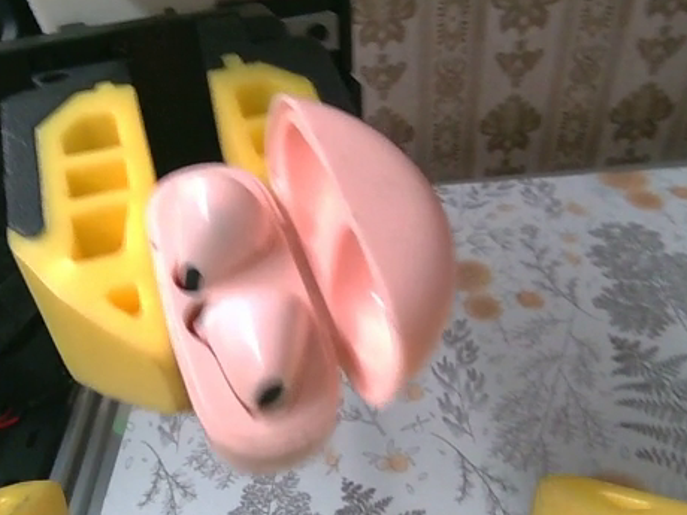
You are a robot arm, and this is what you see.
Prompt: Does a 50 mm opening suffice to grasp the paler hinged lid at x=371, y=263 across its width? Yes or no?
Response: yes

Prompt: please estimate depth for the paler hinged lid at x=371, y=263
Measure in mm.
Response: 68 mm

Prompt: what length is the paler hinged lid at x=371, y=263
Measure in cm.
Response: 3.7 cm

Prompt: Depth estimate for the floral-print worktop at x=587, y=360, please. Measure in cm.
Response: 42.2 cm

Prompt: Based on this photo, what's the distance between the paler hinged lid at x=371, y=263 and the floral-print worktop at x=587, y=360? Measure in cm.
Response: 41.3 cm

